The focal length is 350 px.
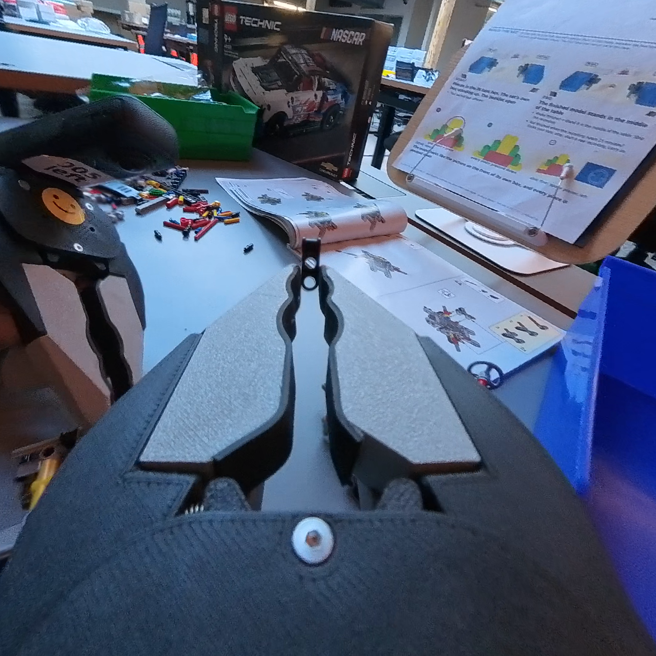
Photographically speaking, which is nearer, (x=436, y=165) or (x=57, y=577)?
(x=57, y=577)

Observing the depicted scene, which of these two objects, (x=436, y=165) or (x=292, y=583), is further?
(x=436, y=165)

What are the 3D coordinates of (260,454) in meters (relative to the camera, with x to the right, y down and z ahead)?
(-0.014, 0.025, 0.070)

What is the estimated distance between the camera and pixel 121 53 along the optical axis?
132.8 cm

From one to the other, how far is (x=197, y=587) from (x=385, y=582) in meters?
0.025

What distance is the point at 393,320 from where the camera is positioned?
0.338 ft

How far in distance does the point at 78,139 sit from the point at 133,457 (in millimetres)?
188

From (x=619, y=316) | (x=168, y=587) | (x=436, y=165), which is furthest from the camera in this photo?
(x=436, y=165)

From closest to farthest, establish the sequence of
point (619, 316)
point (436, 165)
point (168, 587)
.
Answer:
point (168, 587) → point (619, 316) → point (436, 165)

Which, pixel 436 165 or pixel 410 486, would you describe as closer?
pixel 410 486

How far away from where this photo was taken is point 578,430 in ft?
0.514

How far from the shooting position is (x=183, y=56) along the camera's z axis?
4.300m

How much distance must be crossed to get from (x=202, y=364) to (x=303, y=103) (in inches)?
29.08

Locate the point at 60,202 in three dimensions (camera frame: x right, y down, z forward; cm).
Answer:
(-16.5, -7.8, 19.9)

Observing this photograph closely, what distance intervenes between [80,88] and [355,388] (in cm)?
97.4

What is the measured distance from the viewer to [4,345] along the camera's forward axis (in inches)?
7.98

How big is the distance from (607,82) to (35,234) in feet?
1.943

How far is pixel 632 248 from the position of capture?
1741mm

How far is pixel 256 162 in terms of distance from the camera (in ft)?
2.277

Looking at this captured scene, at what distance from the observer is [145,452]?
6.6cm

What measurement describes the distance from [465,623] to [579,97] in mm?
572

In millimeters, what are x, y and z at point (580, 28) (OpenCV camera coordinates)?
(321, -387, 432)

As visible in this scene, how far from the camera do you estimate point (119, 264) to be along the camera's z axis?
0.229 m
